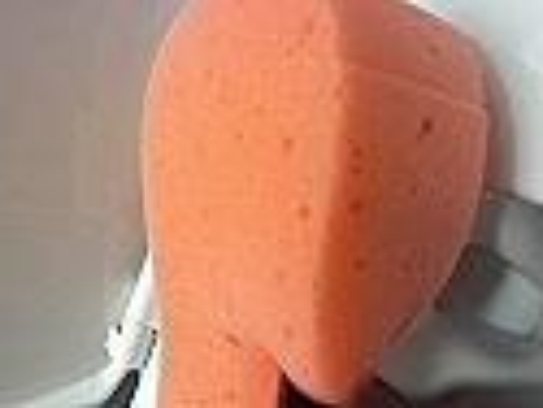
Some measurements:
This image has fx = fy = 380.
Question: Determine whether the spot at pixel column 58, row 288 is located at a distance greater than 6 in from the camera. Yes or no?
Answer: yes

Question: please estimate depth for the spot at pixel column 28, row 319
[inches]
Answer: 9.7 in

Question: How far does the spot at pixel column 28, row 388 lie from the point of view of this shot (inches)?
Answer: 10.4 in

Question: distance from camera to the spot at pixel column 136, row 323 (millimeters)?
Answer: 261 mm

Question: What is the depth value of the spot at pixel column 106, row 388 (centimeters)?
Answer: 28.0 cm

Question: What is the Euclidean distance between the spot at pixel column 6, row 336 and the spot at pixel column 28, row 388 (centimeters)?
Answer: 5.1 cm

